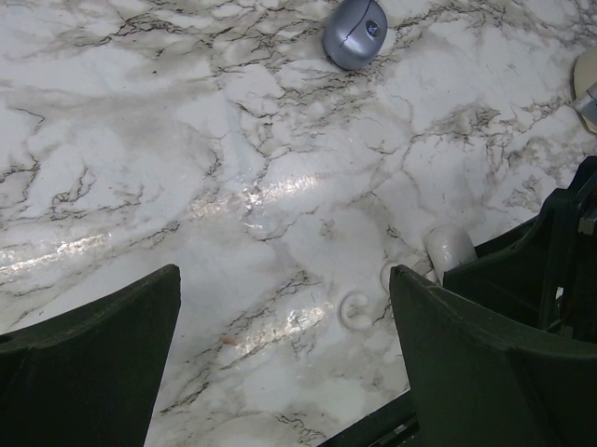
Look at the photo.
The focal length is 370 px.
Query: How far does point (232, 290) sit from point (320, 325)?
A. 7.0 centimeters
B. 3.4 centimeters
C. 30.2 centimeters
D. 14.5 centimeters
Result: A
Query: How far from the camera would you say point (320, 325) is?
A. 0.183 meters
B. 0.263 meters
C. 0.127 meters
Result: B
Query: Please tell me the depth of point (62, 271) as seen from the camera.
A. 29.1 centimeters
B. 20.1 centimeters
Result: B
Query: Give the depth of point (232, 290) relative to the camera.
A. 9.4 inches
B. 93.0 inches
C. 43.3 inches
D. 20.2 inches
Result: A
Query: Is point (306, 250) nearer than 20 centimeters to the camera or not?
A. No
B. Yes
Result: A
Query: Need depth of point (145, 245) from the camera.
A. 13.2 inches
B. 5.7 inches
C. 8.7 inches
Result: C
